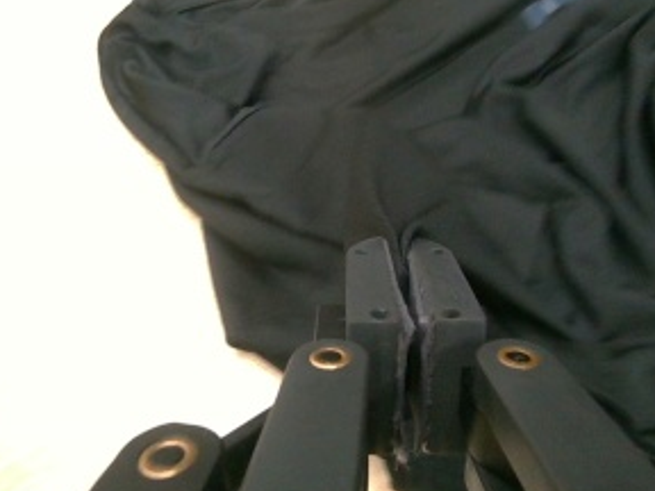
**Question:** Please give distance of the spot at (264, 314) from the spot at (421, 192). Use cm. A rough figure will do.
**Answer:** 8 centimeters

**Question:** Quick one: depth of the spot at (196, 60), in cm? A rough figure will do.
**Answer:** 26 centimeters

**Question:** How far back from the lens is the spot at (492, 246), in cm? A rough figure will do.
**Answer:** 20 centimeters

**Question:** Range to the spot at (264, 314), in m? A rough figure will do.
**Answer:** 0.19 meters

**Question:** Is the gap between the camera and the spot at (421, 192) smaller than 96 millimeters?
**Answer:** no

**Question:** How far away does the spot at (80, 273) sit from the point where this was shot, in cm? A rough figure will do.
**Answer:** 21 centimeters

